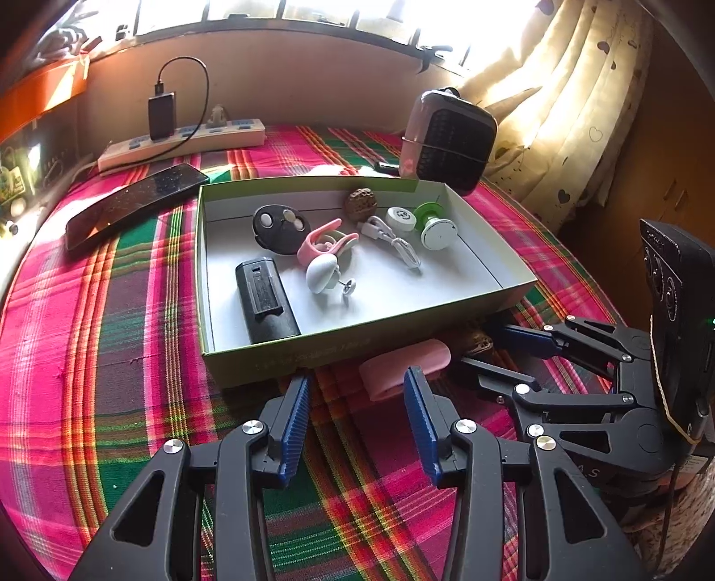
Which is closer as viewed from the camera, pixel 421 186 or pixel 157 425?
pixel 157 425

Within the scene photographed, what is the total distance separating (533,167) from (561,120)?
17.7 centimetres

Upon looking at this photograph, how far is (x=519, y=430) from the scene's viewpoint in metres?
0.100

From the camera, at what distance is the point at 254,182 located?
0.624ft

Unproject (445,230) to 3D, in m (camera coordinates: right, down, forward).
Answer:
(0.076, -0.063, 0.223)

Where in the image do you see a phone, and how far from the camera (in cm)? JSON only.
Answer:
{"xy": [134, 201], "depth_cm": 18.3}

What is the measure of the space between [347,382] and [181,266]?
5.49 inches

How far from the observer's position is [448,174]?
0.307 m

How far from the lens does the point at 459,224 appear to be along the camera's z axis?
10.48 inches

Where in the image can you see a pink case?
[405, 362]

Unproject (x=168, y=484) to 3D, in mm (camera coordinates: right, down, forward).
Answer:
(-49, 47, 48)

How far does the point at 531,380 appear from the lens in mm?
119

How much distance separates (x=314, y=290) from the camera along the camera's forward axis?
0.166 m

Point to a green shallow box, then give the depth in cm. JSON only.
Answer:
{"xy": [286, 358], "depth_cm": 12.2}

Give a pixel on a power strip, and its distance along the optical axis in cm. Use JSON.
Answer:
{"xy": [188, 143], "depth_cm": 27.2}

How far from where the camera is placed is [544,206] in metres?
0.734

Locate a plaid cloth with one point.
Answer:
(112, 358)

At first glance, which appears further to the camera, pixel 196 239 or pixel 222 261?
pixel 222 261

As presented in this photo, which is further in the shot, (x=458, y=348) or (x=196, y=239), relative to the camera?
(x=458, y=348)

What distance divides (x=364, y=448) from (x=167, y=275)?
16.8 centimetres

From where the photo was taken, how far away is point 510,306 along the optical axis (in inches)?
8.40

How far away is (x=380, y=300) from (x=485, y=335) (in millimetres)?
74
